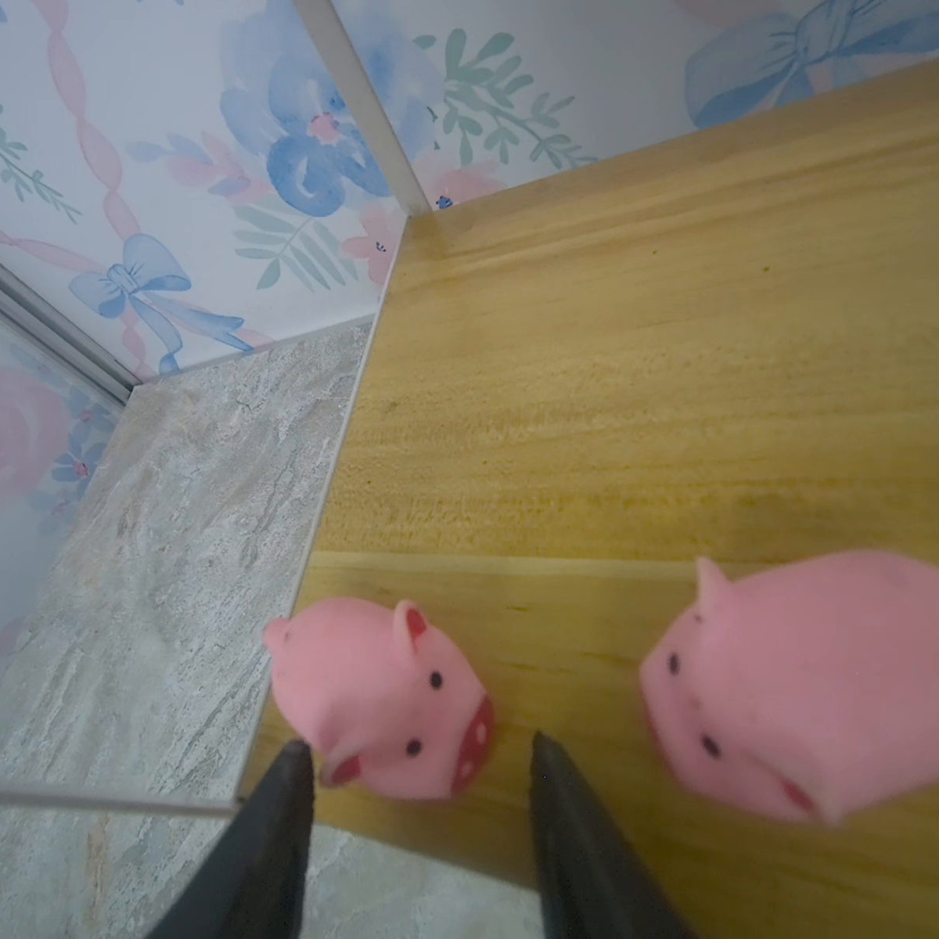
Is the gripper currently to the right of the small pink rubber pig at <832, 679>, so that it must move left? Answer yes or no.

no

